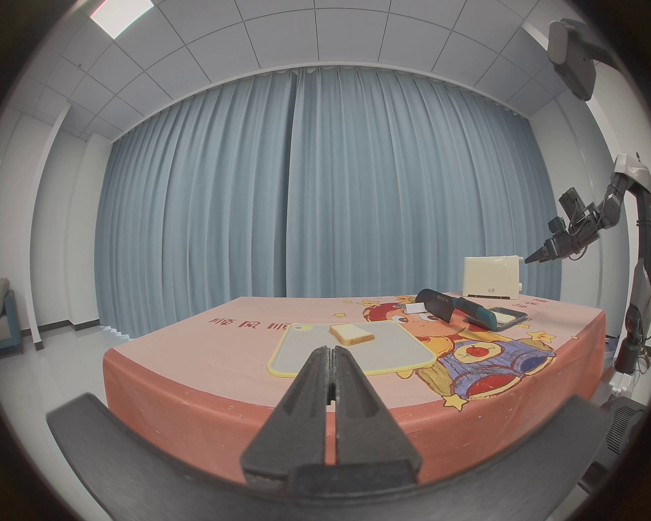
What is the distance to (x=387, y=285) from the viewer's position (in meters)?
1.170

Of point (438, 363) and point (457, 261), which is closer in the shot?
point (438, 363)

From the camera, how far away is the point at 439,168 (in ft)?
3.835

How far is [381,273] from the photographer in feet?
3.843

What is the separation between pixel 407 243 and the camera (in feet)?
3.841

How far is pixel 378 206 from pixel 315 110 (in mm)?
993

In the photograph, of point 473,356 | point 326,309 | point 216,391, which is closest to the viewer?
point 216,391

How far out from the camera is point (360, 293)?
118.1cm

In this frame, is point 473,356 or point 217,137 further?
point 217,137

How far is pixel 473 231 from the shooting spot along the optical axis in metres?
1.161

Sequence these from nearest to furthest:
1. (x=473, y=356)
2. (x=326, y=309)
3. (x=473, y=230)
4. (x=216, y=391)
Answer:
(x=216, y=391), (x=473, y=356), (x=326, y=309), (x=473, y=230)

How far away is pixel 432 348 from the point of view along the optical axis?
257 mm

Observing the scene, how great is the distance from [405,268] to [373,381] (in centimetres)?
108.2

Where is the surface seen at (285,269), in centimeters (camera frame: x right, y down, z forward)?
(-28.6, 7.3, 121.8)

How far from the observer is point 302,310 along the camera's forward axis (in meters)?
0.528

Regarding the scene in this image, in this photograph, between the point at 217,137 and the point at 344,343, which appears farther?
the point at 217,137

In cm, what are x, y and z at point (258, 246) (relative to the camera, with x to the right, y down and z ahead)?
(-47.6, -9.1, 119.5)

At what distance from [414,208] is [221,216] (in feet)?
4.775

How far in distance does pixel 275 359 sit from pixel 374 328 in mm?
217

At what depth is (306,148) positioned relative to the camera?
47.81 inches

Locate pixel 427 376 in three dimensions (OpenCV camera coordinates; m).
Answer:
(0.133, 0.154, 0.186)

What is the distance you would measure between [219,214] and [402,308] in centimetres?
139.7

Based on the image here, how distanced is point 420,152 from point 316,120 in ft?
2.848
